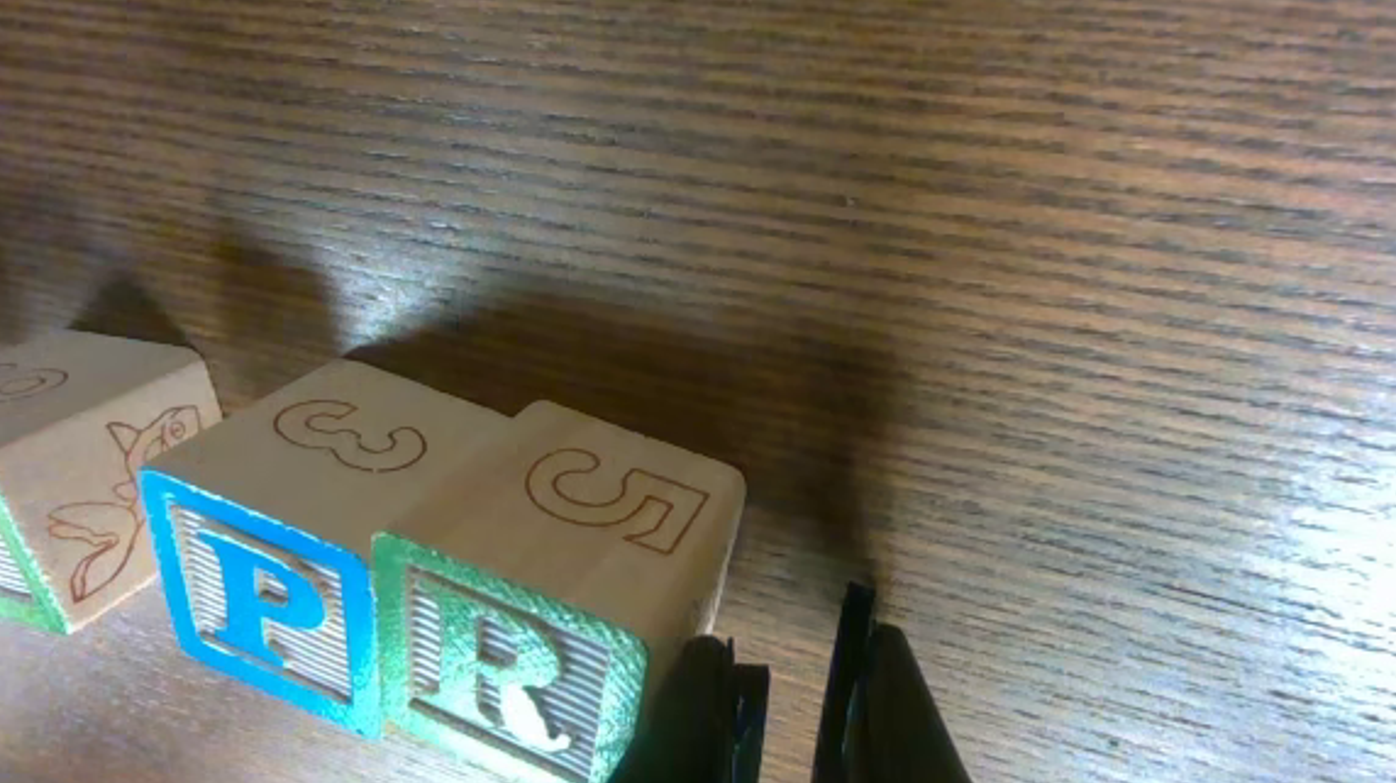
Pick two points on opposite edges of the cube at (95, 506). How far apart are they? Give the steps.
Real span: about 4.2 cm
Endpoints: (95, 335), (95, 618)
Span in the image = 618 - 335 = 283 px
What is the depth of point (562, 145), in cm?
8.7
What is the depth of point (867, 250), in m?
0.081
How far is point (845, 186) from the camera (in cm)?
7.9
